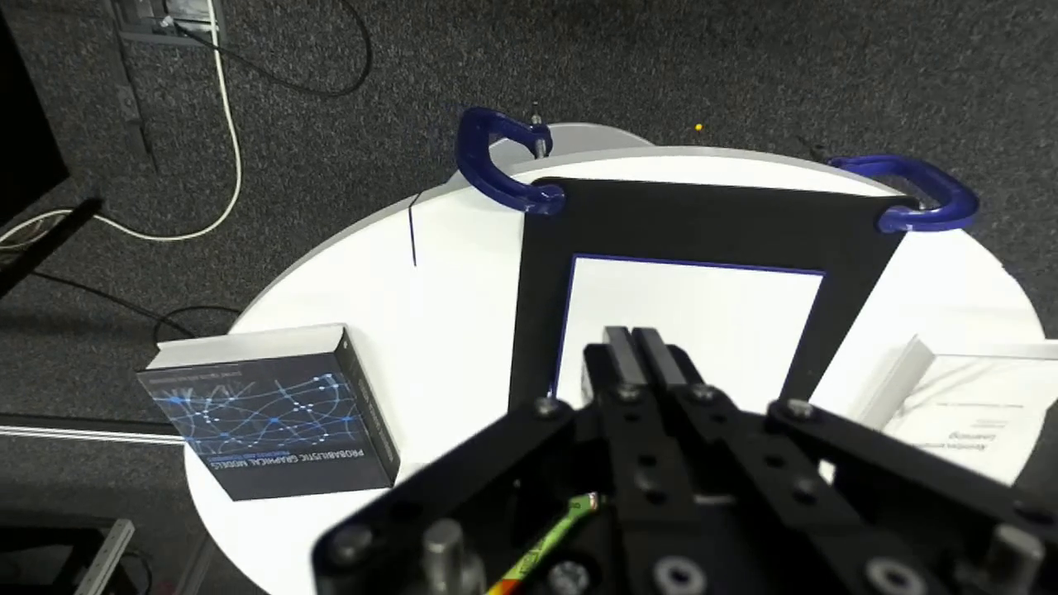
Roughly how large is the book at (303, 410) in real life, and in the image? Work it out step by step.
True size ≈ 21.9 cm
Opposite edges: (174, 424), (377, 403)
Size in pixels = √((377 − 174)² + (424 − 403)²) = 204 px
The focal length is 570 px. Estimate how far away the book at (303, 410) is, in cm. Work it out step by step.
Depth = focal length × true size ÷ size in pixels = 570 × 21.9 ÷ 204 = 61.2 cm
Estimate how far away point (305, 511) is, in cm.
81.7
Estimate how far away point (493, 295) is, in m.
0.58
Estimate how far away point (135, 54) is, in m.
1.10
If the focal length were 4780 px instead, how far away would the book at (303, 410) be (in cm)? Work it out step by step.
Depth = focal length × true size ÷ size in pixels = 4780 × 21.9 ÷ 204 = 513.1 cm
